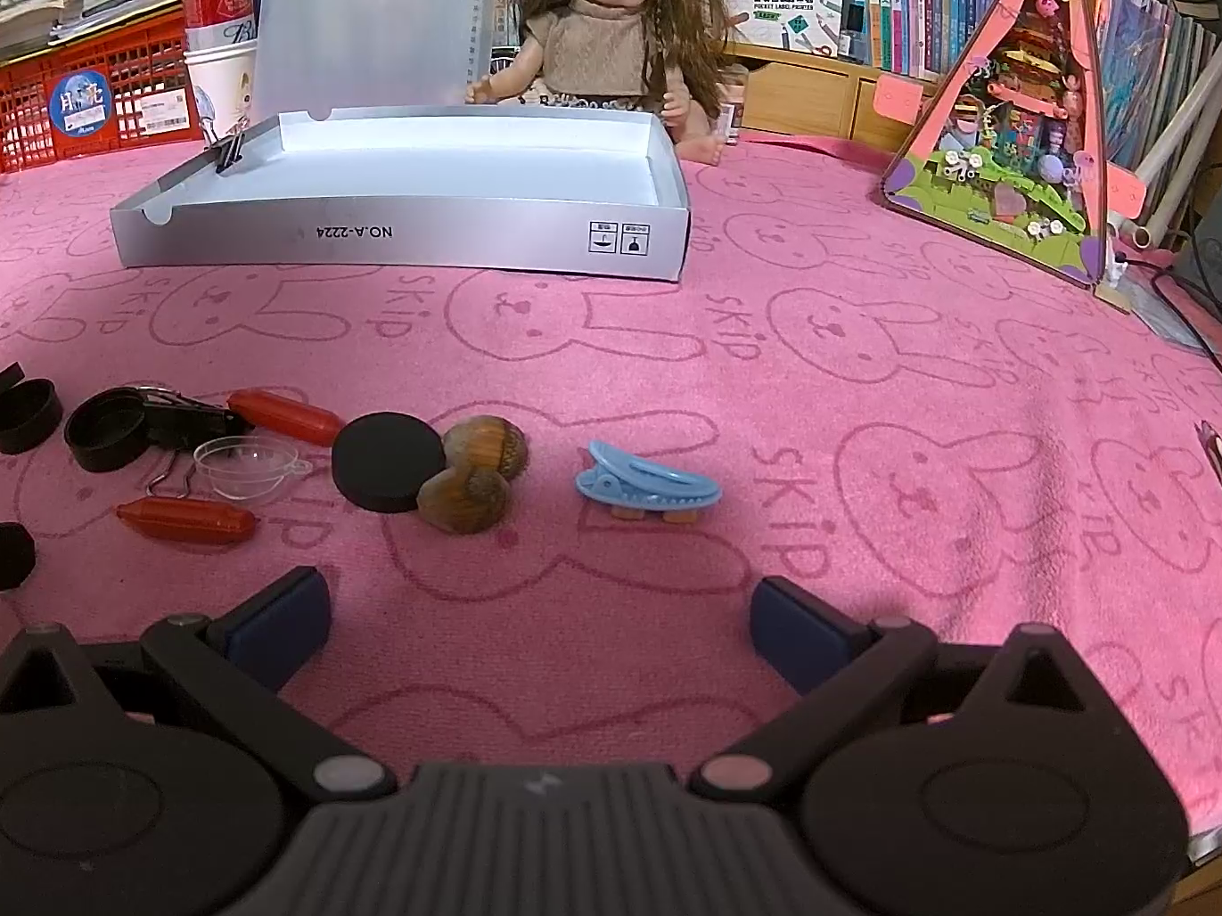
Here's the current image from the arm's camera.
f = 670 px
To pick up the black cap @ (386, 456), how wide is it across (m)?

0.032 meters

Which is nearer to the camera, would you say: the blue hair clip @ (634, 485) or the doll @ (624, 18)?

the blue hair clip

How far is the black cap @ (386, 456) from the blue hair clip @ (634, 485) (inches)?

2.7 inches

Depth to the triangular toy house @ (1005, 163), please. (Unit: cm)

35.8 centimeters

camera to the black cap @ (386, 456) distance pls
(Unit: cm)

18.3 centimeters

